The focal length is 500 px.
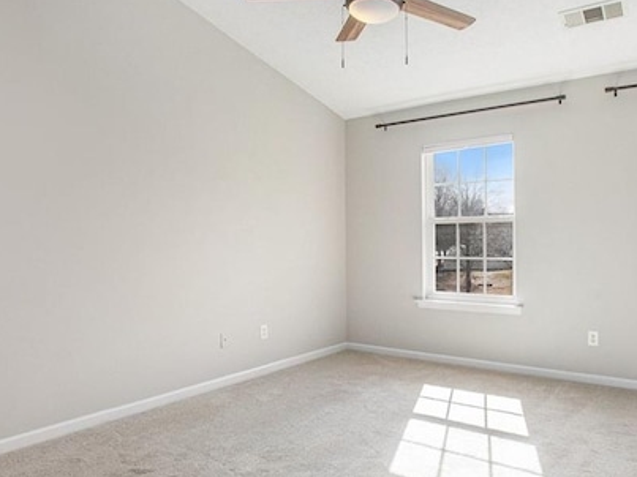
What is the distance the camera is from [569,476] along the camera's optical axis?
2269mm

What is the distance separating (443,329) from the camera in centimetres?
467

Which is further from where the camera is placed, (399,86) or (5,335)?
(399,86)

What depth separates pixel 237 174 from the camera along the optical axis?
14.1 feet

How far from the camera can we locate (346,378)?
4.23 m

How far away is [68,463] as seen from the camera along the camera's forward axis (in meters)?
2.77

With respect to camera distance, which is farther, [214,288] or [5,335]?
[214,288]

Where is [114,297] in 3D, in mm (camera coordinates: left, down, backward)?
(1345, 406, -3502)

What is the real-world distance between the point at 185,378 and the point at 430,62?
3.16 meters

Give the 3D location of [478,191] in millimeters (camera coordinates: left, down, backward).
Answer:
(-1511, -436, -4574)

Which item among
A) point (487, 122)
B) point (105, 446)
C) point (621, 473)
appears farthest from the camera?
point (487, 122)

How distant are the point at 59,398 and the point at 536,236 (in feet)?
12.1

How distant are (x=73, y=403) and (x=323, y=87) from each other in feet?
10.9

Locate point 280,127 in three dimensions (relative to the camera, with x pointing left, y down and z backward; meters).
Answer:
(0.32, -1.01, -4.69)

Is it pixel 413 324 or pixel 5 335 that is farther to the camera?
pixel 413 324

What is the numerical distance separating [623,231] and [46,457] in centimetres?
412

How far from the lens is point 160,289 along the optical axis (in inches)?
148

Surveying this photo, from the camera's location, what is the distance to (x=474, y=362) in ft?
14.5

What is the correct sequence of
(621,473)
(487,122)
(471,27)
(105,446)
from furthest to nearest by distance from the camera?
(487,122)
(471,27)
(105,446)
(621,473)

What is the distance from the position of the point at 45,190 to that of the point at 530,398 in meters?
3.49

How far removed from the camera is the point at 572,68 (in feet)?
12.4

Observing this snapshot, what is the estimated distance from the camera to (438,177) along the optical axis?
4.86 metres

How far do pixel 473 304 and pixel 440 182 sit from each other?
124 centimetres
